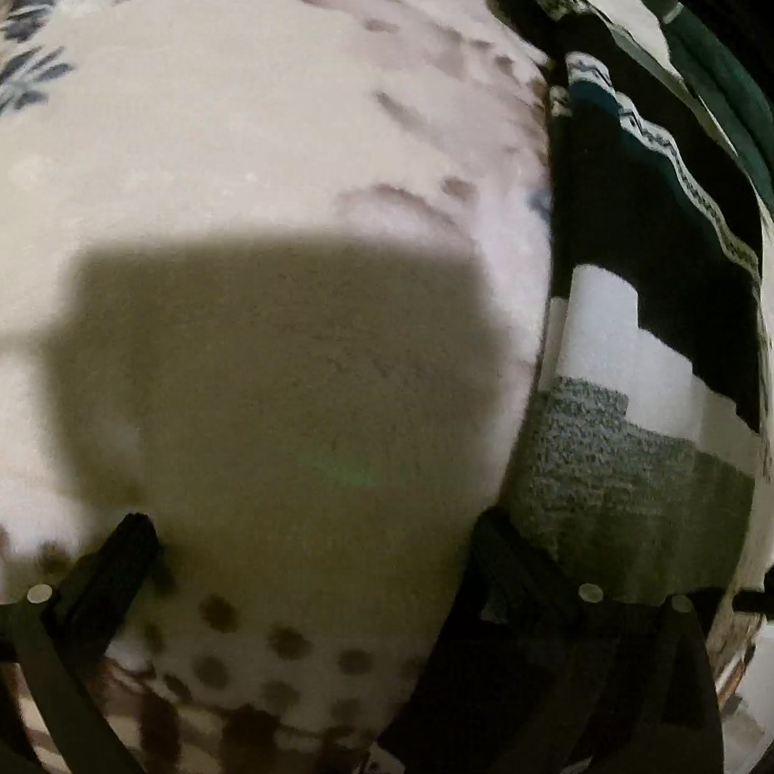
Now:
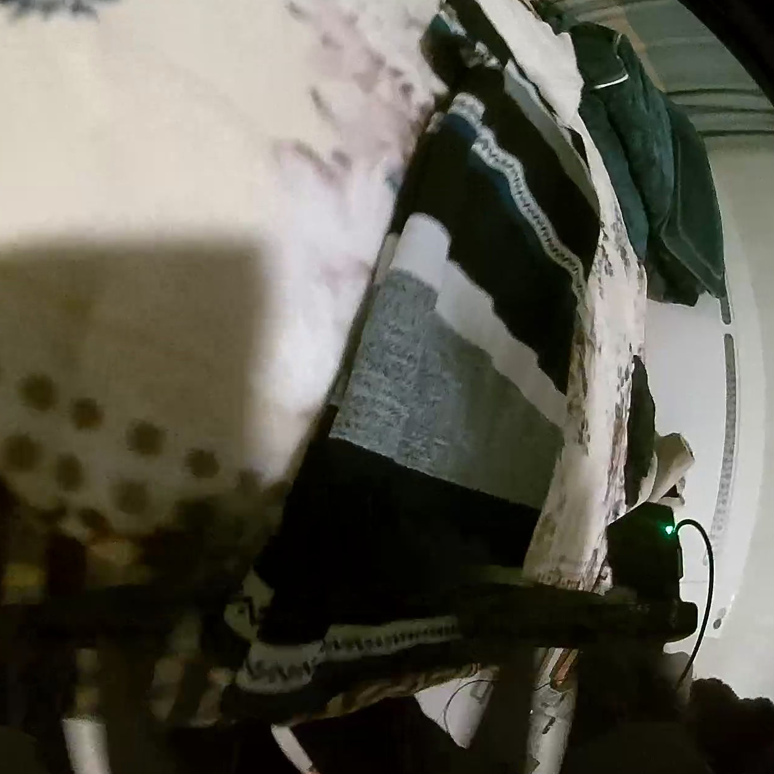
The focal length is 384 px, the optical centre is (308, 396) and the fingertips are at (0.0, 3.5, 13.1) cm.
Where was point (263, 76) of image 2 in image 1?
[300, 90]
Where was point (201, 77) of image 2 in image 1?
[210, 117]
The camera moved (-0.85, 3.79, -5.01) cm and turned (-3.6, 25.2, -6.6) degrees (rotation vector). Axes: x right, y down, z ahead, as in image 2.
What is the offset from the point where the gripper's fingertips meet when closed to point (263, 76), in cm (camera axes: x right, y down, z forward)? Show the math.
Match in image 1: (300, 90)
Lens distortion: too large to triangulate
Depth by eye: about 13.0 cm
Right of the camera: about -2.1 cm
Down from the camera: about -14.8 cm
From the fingertips = (right, down, depth) - fingertips = (-2.1, -14.8, 13.0) - (0.0, 3.5, 13.1) = (-2.1, -18.3, -0.1) cm
Is that point where the fingertips would close? no
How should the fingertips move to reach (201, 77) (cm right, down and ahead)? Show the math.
Match in image 1: (210, 117)
Lens distortion: too large to triangulate
Depth by eye: about 11.5 cm
Right of the camera: about -4.5 cm
Down from the camera: about -13.5 cm
From the fingertips = (right, down, depth) - fingertips = (-4.5, -13.5, 11.5) - (0.0, 3.5, 13.1) = (-4.5, -17.0, -1.6) cm
Is that point where the fingertips would close? no
